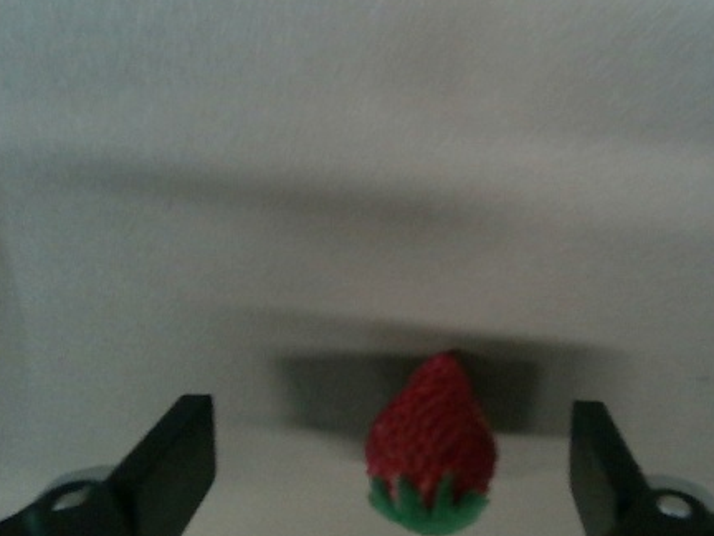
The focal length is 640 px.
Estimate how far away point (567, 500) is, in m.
0.165
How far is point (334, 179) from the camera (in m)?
0.143
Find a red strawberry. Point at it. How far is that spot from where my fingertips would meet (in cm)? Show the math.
Where the fingertips would meet: pixel (393, 439), depth ≈ 16.4 cm
Red strawberry: pixel (430, 445), depth ≈ 13.7 cm
Ahead = object depth − fingertip depth = 13.7 − 16.4 = -2.7 cm
Right of the fingertips ≈ 1.0 cm
Down from the fingertips ≈ -0.9 cm
Distance = √(ahead² + right² + down²) = √((-2.7)² + 1.0² + (-0.9)²) = 3.0 cm
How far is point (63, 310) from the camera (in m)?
0.160
